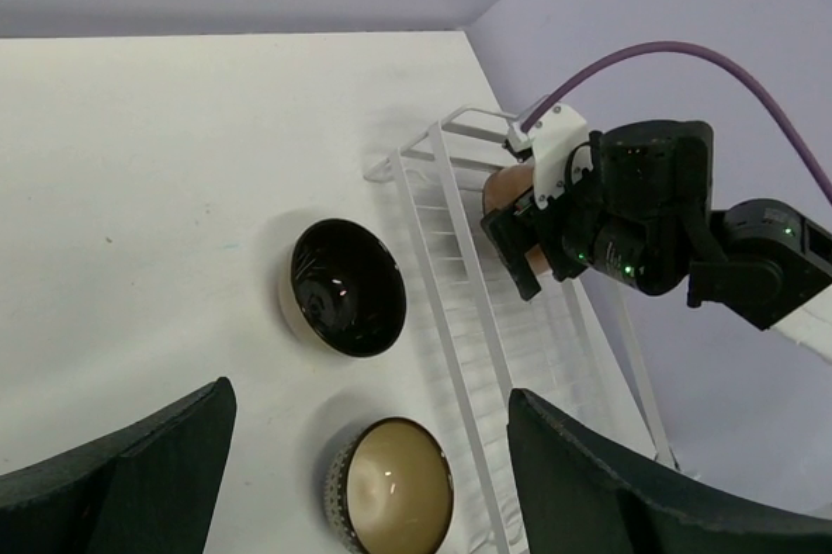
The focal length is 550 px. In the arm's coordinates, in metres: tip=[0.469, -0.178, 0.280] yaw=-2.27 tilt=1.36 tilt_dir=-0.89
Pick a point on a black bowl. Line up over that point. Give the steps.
Black bowl: pixel (347, 290)
Where the gripper would land: (105, 488)
Gap right in the image ≈ 0.155 m
Gap up in the image ≈ 0.180 m
Image right, in the arm's axes = (cos(yaw), sin(yaw)) = (cos(-2.27), sin(-2.27)) = (-0.644, -0.765)
Image up, in the arm's axes = (-sin(yaw), cos(yaw)) = (0.765, -0.644)
Move = gap right · image right + gap up · image up = 0.155 · (-0.644, -0.765) + 0.180 · (0.765, -0.644) = (0.038, -0.234) m
Goal = tip + move = (0.469, -0.178) + (0.038, -0.234) = (0.507, -0.412) m
Length of the move = √(0.038² + (-0.234)²) = 0.237 m
Lined up before the move (within 0.02 m)? 0.237 ≥ 0.02, so no
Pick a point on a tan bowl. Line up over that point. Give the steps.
Tan bowl: pixel (388, 482)
Where the gripper would land: (105, 488)
Gap right in the image ≈ 0.217 m
Gap up in the image ≈ 0.025 m
Image right, in the arm's axes = (cos(yaw), sin(yaw)) = (cos(-2.27), sin(-2.27)) = (-0.644, -0.765)
Image up, in the arm's axes = (-sin(yaw), cos(yaw)) = (0.765, -0.644)
Move = gap right · image right + gap up · image up = 0.217 · (-0.644, -0.765) + 0.025 · (0.765, -0.644) = (-0.121, -0.182) m
Goal = tip + move = (0.469, -0.178) + (-0.121, -0.182) = (0.348, -0.360) m
Length of the move = √((-0.121)² + (-0.182)²) = 0.219 m
Lined up before the move (within 0.02 m)? 0.219 ≥ 0.02, so no
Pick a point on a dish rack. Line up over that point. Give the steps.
Dish rack: pixel (495, 357)
Where the gripper would land: (105, 488)
Gap right in the image ≈ 0.263 m
Gap up in the image ≈ 0.124 m
Image right, in the arm's axes = (cos(yaw), sin(yaw)) = (cos(-2.27), sin(-2.27)) = (-0.644, -0.765)
Image up, in the arm's axes = (-sin(yaw), cos(yaw)) = (0.765, -0.644)
Move = gap right · image right + gap up · image up = 0.263 · (-0.644, -0.765) + 0.124 · (0.765, -0.644) = (-0.075, -0.281) m
Goal = tip + move = (0.469, -0.178) + (-0.075, -0.281) = (0.394, -0.459) m
Length of the move = √((-0.075)² + (-0.281)²) = 0.291 m
Lined up before the move (within 0.02 m)? 0.291 ≥ 0.02, so no
